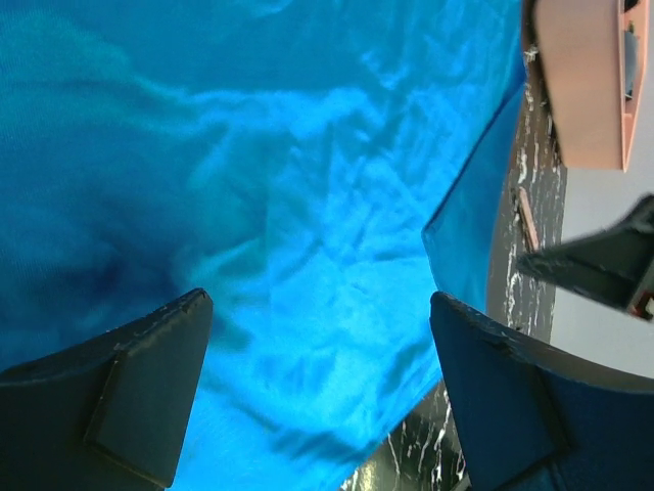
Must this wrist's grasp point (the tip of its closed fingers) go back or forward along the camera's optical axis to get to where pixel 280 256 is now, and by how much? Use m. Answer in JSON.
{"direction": "forward", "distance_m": 0.046}

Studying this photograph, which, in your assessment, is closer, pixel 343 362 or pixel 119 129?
pixel 119 129

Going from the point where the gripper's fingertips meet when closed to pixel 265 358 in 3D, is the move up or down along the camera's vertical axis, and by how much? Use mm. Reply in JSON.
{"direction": "down", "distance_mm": 34}

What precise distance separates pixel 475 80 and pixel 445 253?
0.507 feet

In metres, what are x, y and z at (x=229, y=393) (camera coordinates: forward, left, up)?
(0.180, 0.045, -0.065)

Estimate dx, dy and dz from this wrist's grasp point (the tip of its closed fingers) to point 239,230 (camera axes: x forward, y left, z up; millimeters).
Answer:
(26, 37, 27)

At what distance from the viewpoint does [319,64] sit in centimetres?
20.1

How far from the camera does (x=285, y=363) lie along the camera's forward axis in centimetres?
20.5

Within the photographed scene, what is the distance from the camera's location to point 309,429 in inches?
8.81

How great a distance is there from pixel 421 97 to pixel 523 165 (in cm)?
26.6

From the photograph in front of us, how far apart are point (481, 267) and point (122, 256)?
1.106ft

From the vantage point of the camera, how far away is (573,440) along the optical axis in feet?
0.22

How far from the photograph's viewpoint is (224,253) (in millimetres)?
170

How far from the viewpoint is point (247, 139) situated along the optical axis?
173 millimetres

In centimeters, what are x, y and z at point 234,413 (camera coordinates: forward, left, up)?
(18.3, 4.3, -7.6)

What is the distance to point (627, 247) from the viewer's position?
0.28m

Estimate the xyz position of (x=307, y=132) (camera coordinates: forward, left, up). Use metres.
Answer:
(0.199, 0.011, 0.058)

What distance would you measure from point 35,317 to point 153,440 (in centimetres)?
5.8

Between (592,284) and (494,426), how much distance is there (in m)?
0.25

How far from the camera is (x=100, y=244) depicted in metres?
0.13

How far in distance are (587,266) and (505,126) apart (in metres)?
0.17

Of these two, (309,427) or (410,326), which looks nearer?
(309,427)

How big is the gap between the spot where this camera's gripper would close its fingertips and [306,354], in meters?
0.08

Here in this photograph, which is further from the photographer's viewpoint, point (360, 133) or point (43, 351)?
point (360, 133)

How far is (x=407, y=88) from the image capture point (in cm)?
26.5

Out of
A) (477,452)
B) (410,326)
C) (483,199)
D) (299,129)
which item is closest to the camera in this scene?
(477,452)

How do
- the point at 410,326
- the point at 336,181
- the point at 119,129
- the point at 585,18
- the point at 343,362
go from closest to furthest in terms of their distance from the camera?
the point at 119,129
the point at 336,181
the point at 343,362
the point at 410,326
the point at 585,18
